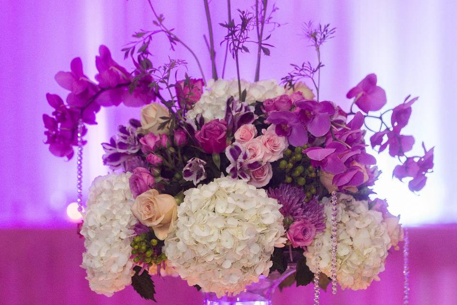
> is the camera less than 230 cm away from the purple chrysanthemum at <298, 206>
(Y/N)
Y.
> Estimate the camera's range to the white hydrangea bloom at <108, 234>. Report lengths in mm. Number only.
1197
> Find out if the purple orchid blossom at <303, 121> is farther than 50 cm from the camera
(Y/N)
Y.
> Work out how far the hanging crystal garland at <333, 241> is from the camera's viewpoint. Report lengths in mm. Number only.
1183
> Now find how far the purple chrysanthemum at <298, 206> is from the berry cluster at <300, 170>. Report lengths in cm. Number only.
5.3
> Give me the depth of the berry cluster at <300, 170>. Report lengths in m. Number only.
1.183
